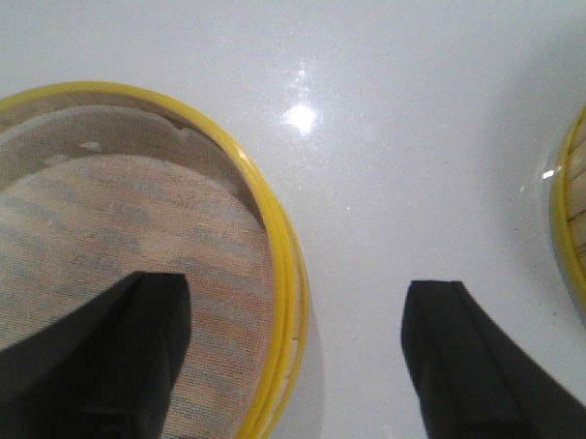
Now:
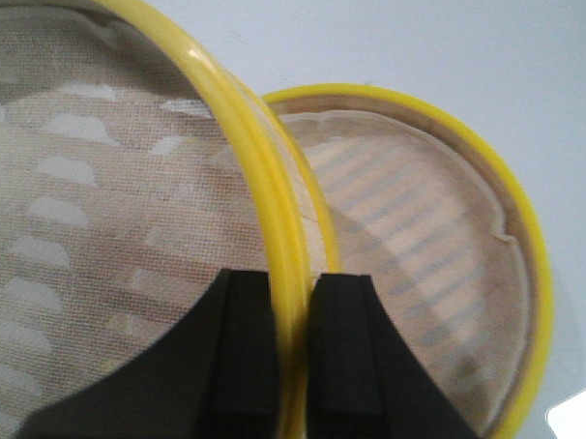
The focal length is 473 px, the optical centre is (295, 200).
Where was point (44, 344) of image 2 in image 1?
out of view
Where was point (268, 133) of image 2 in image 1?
moved
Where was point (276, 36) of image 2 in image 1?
out of view
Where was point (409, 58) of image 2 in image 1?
out of view
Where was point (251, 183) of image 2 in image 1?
moved
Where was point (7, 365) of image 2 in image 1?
out of view
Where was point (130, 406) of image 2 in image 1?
on the gripper
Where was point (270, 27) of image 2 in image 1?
out of view
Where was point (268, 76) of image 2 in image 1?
out of view
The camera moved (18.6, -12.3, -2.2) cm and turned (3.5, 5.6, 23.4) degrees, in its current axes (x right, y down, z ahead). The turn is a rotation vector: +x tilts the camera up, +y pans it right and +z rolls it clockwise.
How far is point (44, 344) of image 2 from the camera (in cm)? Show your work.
Same point in image 1: out of view, so can't triangulate
Depth by eye ≈ 15.9 cm
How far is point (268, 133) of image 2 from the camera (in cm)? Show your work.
Same point in image 1: it moved, so can't triangulate
Depth by eye ≈ 11.6 cm
